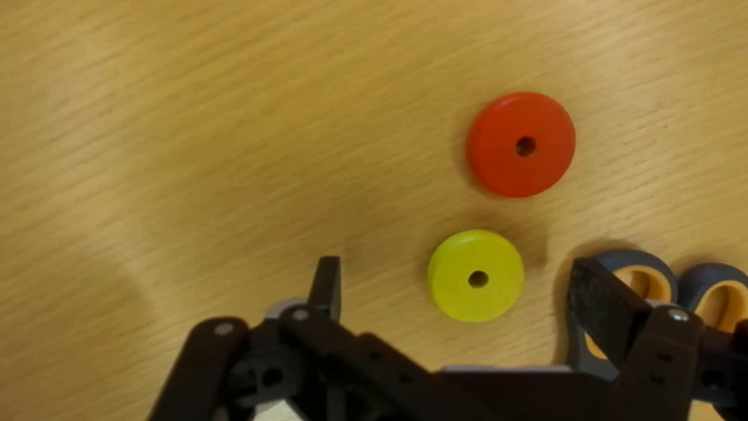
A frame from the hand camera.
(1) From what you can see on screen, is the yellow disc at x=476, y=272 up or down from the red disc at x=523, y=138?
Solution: Down
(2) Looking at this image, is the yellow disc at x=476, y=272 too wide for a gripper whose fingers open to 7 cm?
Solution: No
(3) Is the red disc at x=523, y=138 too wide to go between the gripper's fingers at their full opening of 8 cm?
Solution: No
